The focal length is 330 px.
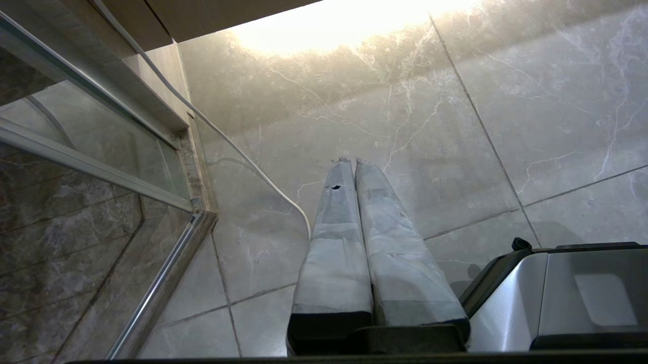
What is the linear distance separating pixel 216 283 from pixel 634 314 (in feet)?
1.874

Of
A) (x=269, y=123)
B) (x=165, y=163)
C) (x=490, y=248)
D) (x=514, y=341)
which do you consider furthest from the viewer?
(x=269, y=123)

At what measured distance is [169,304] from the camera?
57.2 centimetres

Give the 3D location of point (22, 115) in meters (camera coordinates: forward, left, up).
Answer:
(0.278, 0.258, 0.064)

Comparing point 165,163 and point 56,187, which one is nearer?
point 165,163

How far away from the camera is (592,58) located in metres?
0.675

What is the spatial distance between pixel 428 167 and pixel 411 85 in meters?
0.181

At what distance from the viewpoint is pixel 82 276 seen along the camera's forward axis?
1.872 feet

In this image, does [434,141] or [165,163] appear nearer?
[165,163]

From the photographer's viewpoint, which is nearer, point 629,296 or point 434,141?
point 629,296

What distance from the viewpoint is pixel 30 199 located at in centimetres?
61.2

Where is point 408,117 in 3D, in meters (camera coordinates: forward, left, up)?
(0.656, -0.175, 0.145)

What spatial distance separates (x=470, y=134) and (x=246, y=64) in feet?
1.603

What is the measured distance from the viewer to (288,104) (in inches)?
26.34

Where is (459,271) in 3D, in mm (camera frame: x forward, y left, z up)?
(580, -247, -149)

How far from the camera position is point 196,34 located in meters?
0.479

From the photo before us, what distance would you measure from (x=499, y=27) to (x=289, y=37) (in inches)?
18.15

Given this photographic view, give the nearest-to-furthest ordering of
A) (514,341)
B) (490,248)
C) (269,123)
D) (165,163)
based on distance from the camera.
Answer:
(514,341)
(165,163)
(490,248)
(269,123)

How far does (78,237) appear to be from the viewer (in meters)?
0.589

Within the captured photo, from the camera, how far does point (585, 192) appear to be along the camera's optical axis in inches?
23.93

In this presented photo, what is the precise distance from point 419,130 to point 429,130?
0.063 ft

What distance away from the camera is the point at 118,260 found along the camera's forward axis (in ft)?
1.890

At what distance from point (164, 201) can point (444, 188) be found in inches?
19.20
